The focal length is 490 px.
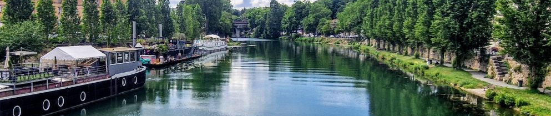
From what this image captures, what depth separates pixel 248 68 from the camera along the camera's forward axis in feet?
221

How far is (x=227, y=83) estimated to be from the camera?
49706 millimetres

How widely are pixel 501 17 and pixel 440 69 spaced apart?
41.6 ft

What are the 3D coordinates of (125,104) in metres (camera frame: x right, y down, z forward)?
(-11.17, 3.47, 35.31)

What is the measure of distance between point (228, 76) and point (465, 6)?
81.2 feet

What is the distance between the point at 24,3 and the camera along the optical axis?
4699 centimetres

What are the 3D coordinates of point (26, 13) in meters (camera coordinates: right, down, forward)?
(-25.40, -4.58, 47.03)

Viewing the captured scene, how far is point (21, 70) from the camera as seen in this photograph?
26.0 metres

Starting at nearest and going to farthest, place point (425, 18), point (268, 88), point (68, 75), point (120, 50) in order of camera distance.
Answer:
point (68, 75)
point (120, 50)
point (268, 88)
point (425, 18)

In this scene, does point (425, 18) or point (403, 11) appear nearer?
point (425, 18)

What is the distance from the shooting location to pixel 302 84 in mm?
49353

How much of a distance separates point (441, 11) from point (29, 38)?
40511 millimetres

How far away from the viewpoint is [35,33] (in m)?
42.1

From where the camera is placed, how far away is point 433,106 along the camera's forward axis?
127ft

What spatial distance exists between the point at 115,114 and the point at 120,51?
8.44m

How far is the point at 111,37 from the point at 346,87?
126ft

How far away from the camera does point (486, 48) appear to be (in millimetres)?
59150

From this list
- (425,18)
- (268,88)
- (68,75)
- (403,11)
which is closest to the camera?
(68,75)

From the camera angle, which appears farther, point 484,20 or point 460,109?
point 484,20

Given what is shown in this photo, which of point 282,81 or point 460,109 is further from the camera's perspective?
point 282,81

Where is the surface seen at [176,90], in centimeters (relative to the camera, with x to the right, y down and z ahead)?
(-907, 294, 4420)

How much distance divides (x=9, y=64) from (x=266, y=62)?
1852 inches

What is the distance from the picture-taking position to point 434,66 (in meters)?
60.6
